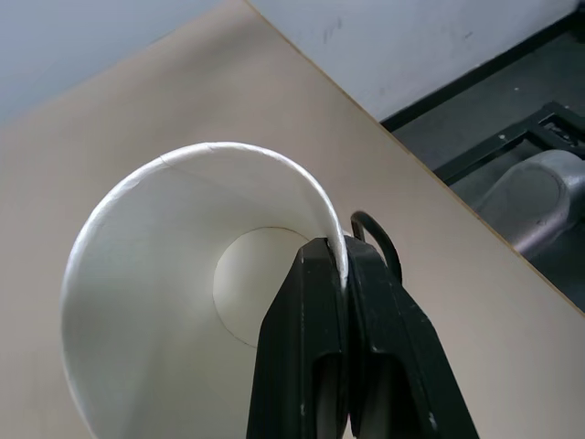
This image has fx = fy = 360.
Work out how far the surface at [294, 276] is from the camera's viewpoint. [centimetres]

7.1 cm.

Estimate the camera's range to the surface at [337, 293]. [centimetres]

6.7 cm.

Depth ordering question: the surface at [195, 302] in front of the surface at [398, 25] relative to the camera? True or false?

True.

How much larger is the depth of the surface at [542, 31] than that of the surface at [553, 139] in centimetres?

18.1 cm.

